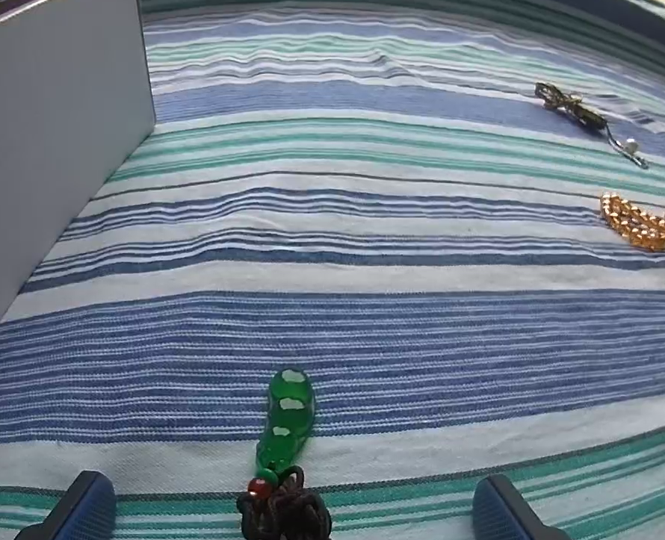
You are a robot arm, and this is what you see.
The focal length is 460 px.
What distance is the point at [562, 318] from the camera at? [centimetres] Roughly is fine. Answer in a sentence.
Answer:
The point at [562, 318] sits about 16 cm away.
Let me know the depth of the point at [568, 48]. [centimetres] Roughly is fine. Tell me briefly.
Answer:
Somewhere near 54 cm.
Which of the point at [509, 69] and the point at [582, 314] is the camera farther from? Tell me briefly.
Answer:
the point at [509, 69]
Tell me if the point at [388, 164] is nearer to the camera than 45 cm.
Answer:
yes
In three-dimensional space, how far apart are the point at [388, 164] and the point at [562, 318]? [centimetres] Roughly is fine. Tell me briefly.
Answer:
Roughly 11 cm in a straight line.
